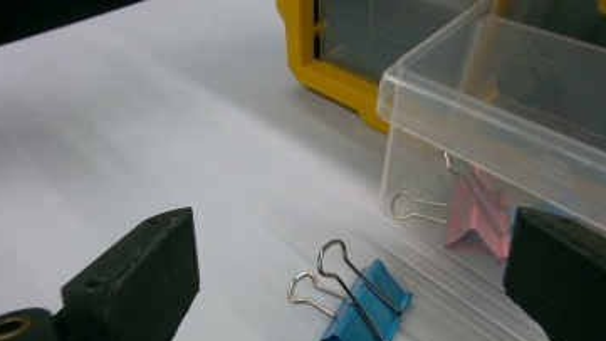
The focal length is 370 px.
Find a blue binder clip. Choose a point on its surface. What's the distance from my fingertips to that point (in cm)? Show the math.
Where the fingertips would meet: pixel (347, 222), depth: about 11.2 cm
Blue binder clip: pixel (361, 328), depth: about 15.5 cm
Forward = object depth - fingertip depth = 15.5 - 11.2 = 4.3 cm
Right of the fingertips: about 1.0 cm
Down from the fingertips: about 4.7 cm
Distance = sqrt(forward^2 + right^2 + down^2) = sqrt(4.3^2 + 1.0^2 + 4.7^2) = 6.4 cm
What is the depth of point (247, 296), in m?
0.18
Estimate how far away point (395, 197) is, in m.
0.17
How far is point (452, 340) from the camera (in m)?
0.16
